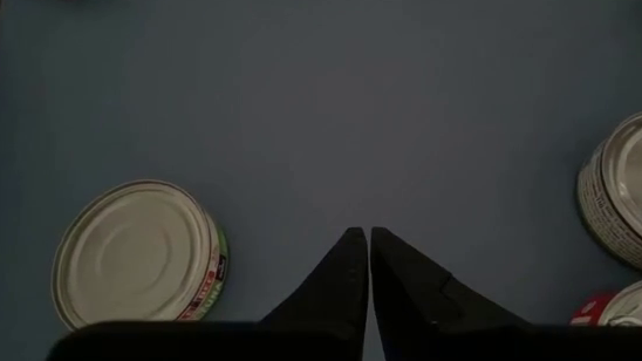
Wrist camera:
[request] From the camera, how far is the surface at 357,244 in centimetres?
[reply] 9.1 cm or so.
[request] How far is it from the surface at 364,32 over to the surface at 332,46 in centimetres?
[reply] I'd say 2.7 cm.
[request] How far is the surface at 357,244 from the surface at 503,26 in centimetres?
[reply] Approximately 24.6 cm.
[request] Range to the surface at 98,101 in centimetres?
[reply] It's roughly 28.4 cm from the lens.
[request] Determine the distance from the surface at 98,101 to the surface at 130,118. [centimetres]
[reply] Straight line: 3.4 cm.
